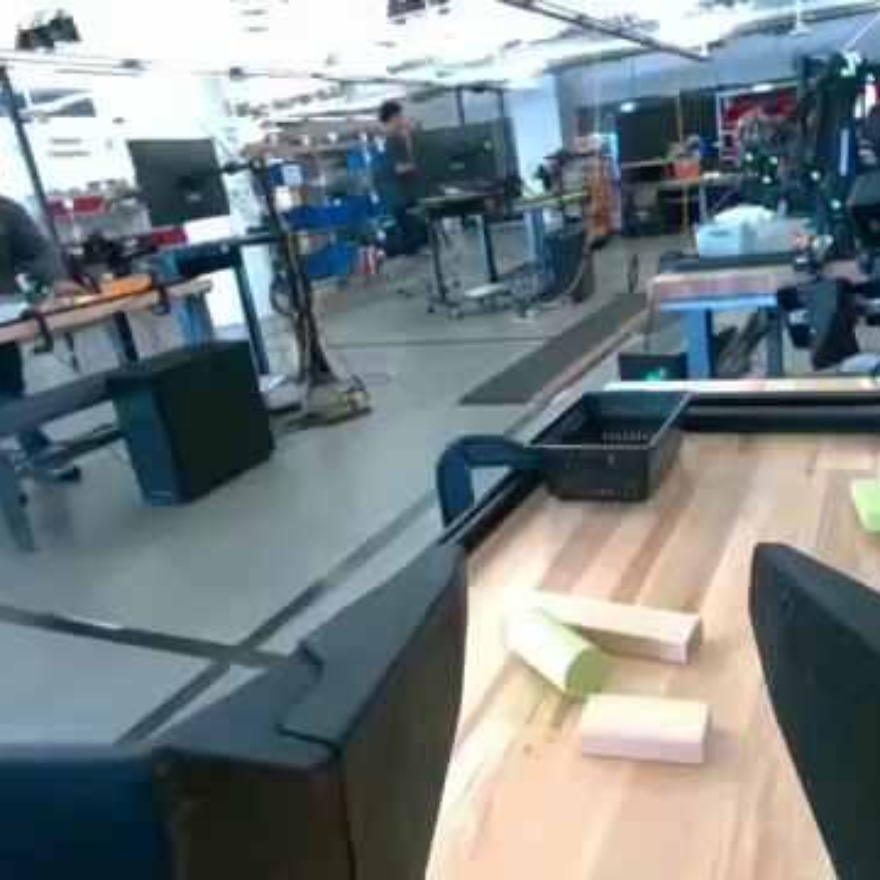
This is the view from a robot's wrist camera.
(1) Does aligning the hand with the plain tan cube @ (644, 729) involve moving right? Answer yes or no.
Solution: Yes
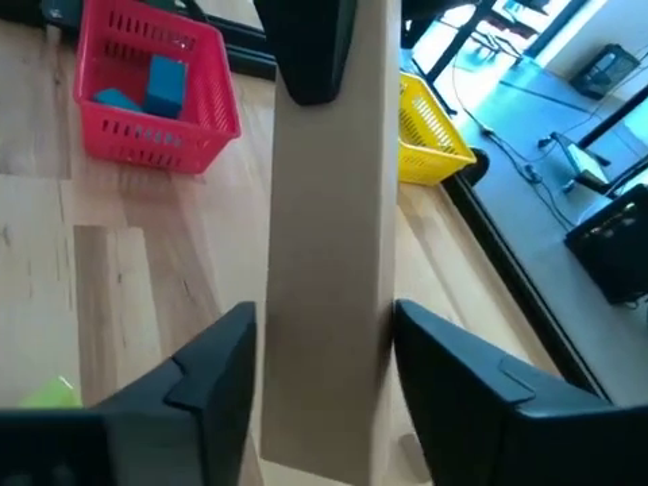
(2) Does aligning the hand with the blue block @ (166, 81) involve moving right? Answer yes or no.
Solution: No
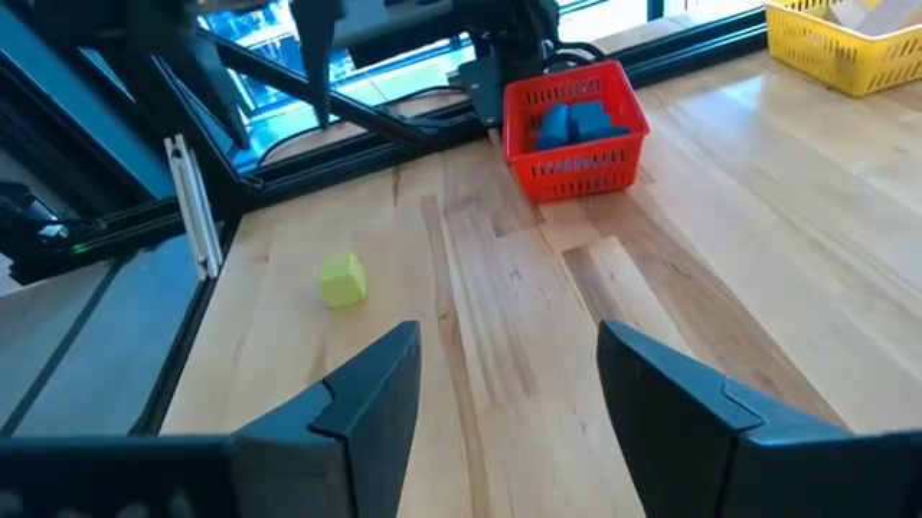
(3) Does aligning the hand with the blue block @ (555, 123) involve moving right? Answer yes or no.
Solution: Yes
